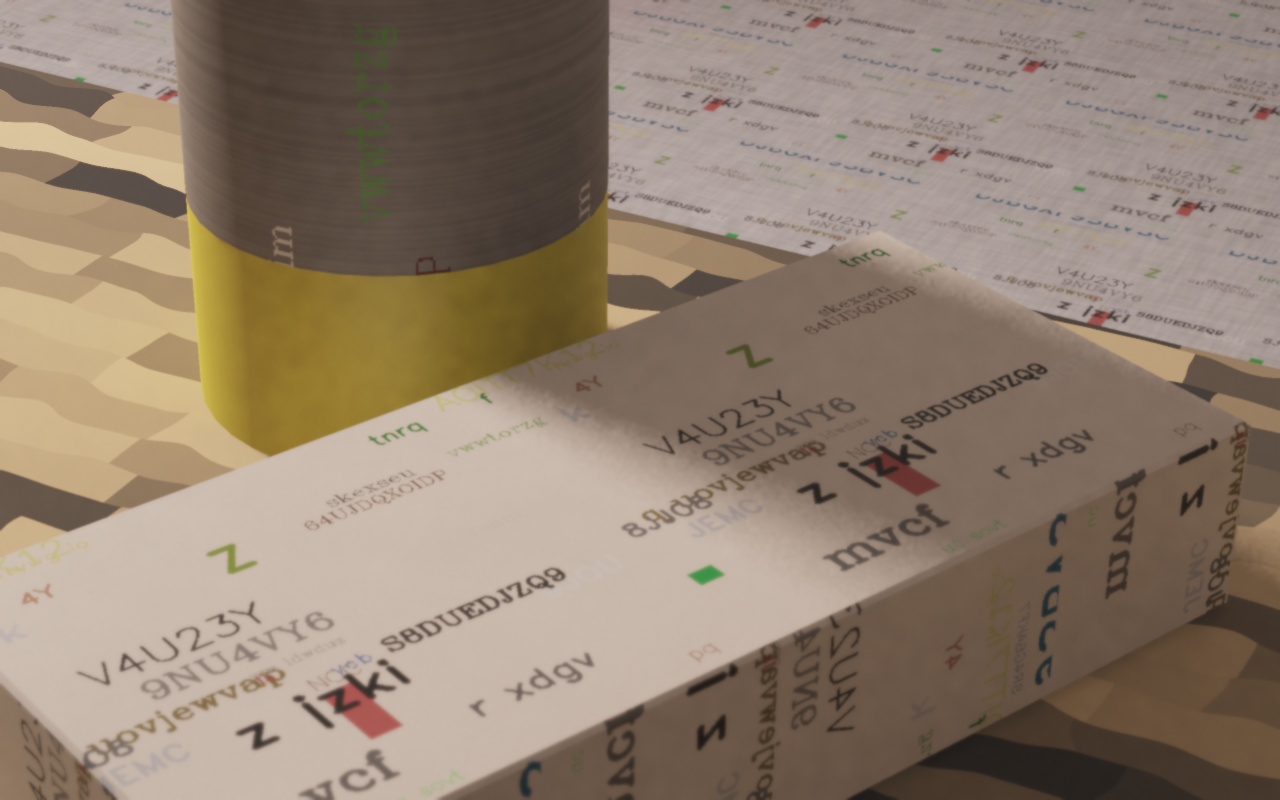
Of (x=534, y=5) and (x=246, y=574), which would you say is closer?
(x=246, y=574)

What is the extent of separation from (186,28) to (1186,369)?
0.648ft

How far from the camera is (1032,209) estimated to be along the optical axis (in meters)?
2.08

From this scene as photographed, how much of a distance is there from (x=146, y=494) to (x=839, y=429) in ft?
0.42

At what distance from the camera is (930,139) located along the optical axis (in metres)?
2.18

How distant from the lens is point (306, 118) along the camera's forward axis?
460mm

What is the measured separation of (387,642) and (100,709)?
40mm

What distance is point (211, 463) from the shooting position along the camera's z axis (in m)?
0.50

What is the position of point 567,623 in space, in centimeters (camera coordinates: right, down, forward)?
(-1.0, 3.1, 39.2)

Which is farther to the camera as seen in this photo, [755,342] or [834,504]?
[755,342]

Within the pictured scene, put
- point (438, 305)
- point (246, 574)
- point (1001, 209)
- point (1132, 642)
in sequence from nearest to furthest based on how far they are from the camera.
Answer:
point (246, 574), point (1132, 642), point (438, 305), point (1001, 209)

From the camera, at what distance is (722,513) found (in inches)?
16.44

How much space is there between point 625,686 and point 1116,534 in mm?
93

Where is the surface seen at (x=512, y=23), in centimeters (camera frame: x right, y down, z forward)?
(-2.1, -6.2, 45.7)

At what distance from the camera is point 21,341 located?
534 millimetres

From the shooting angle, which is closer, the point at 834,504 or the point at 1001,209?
the point at 834,504

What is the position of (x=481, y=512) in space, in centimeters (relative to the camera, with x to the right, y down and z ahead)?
(-2.4, 1.7, 41.7)

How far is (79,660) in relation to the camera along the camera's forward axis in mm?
383

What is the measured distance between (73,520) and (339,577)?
0.311 ft

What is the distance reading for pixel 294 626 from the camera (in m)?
0.39

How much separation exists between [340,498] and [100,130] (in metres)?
0.22

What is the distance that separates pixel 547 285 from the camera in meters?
0.49

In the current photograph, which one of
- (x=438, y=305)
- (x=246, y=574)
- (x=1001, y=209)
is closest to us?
(x=246, y=574)
